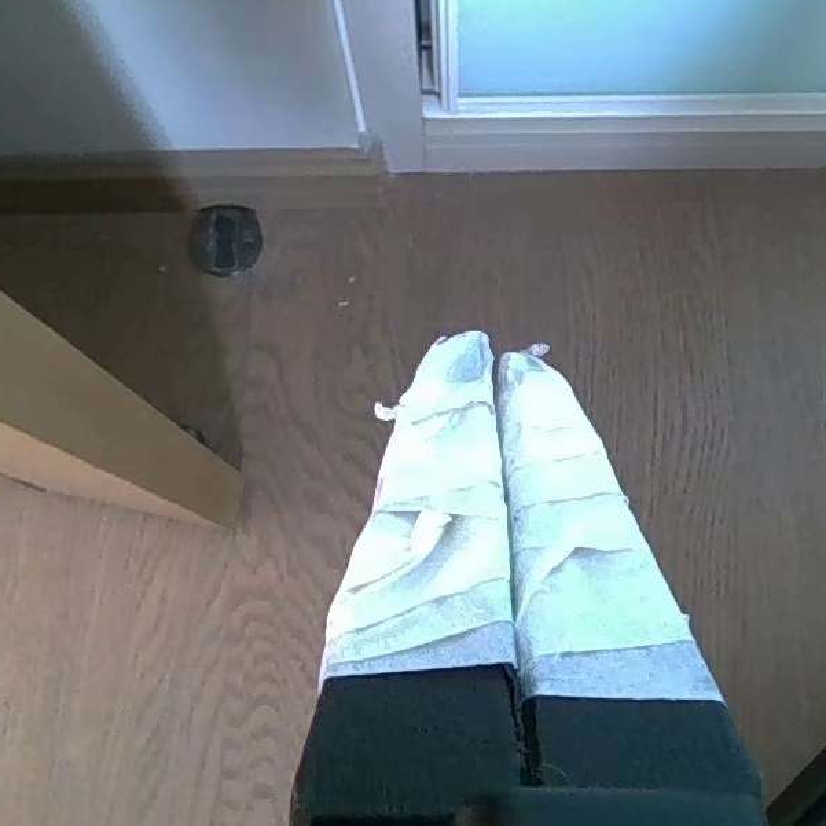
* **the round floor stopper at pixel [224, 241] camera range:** 76.1 cm
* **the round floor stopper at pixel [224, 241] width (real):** 6.4 cm
